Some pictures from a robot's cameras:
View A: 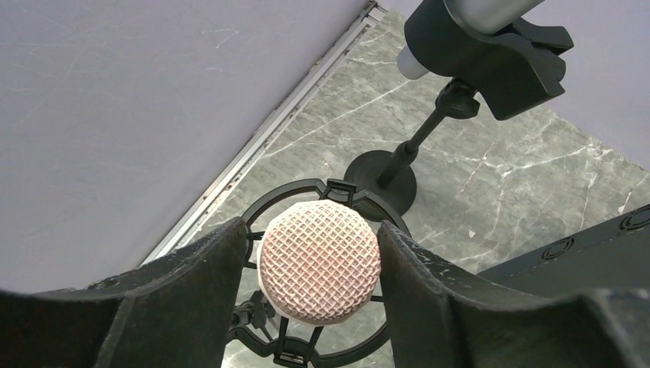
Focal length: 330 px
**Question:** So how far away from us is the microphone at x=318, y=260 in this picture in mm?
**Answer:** 115 millimeters.

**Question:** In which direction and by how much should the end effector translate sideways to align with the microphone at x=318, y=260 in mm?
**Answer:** Right: 4 millimeters.

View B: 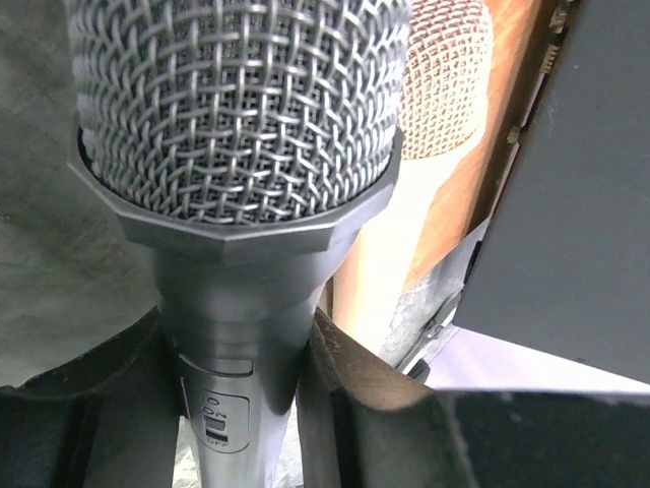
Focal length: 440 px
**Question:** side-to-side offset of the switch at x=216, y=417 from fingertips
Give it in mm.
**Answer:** Left: 5 millimeters.

